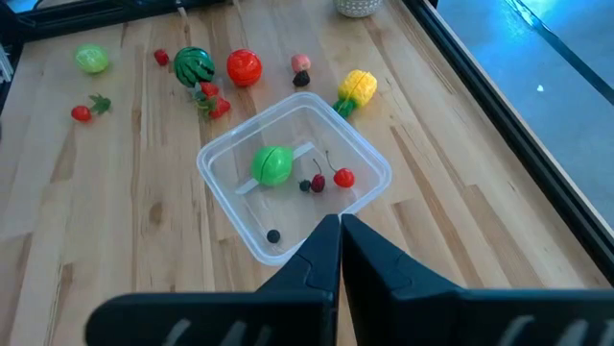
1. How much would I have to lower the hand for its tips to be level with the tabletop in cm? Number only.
25.3
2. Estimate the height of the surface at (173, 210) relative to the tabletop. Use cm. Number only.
0.0
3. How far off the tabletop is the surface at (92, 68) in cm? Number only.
1.7
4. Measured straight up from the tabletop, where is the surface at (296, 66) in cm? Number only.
1.6
